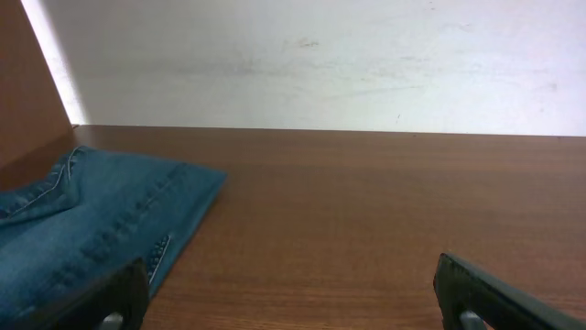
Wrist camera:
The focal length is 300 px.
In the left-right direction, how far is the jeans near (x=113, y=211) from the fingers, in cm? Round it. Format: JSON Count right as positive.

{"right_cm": -20}

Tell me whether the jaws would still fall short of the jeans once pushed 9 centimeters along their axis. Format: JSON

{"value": true}

